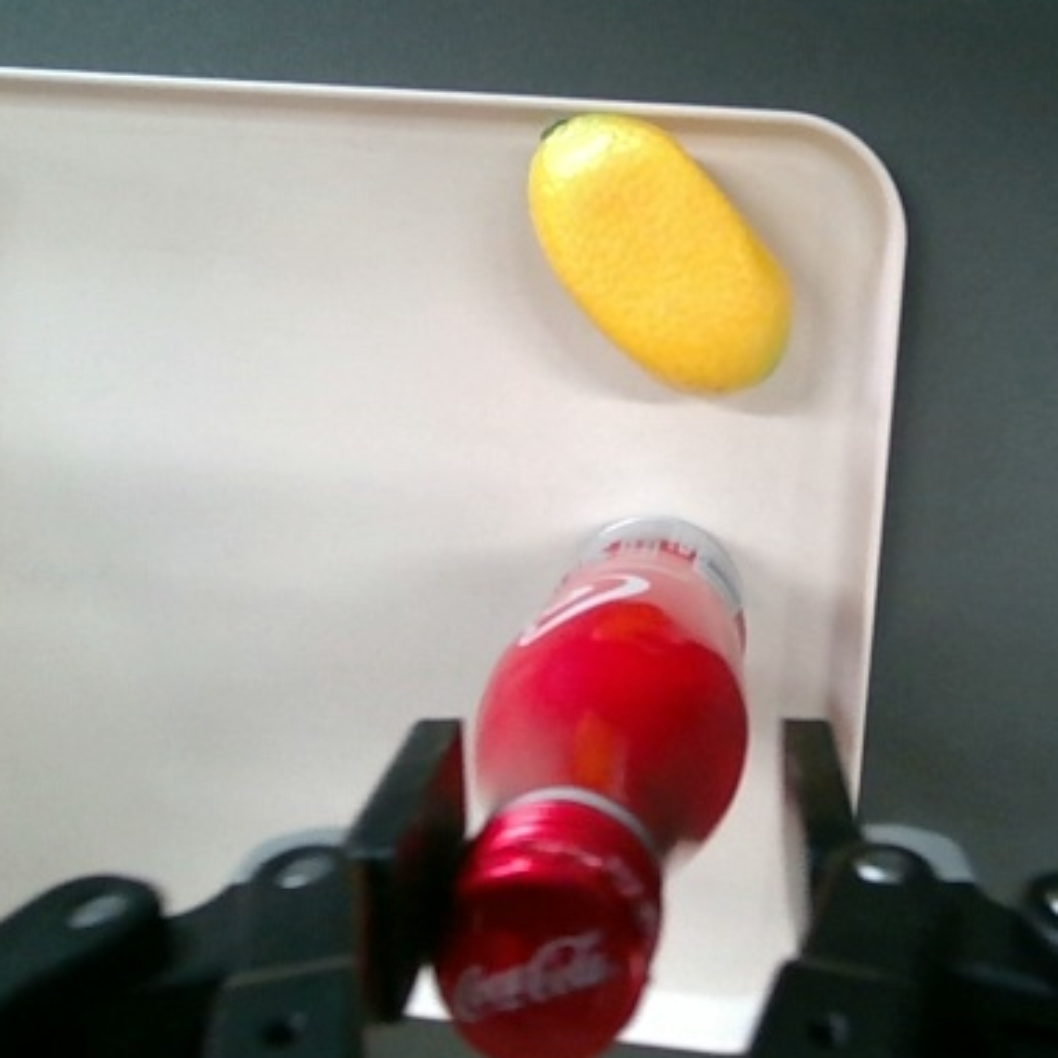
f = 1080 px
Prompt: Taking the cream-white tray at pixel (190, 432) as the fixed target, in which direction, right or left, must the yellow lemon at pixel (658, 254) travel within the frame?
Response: Left

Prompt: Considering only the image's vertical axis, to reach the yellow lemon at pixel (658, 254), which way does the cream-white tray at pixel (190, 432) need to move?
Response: Up

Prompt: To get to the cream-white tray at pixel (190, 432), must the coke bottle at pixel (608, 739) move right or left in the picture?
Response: Left

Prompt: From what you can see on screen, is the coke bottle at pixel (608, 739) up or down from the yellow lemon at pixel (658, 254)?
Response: Down

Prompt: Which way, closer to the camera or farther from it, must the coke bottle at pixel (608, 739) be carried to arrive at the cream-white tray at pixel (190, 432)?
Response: Farther

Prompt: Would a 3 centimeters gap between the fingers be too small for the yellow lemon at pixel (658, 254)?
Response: Yes

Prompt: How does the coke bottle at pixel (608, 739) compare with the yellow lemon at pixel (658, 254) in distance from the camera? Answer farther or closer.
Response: Closer

